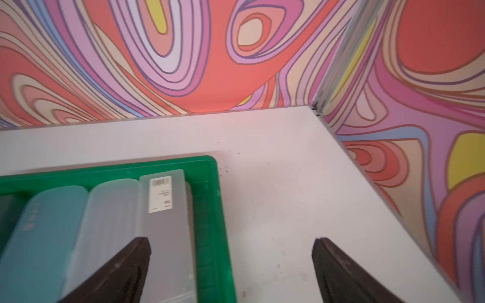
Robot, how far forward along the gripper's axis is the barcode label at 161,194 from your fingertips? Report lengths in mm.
151

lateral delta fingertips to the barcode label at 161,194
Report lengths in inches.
left by 4.8

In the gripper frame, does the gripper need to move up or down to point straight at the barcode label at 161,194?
down

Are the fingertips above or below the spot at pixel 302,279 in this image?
above

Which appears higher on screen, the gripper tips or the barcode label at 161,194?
the barcode label at 161,194

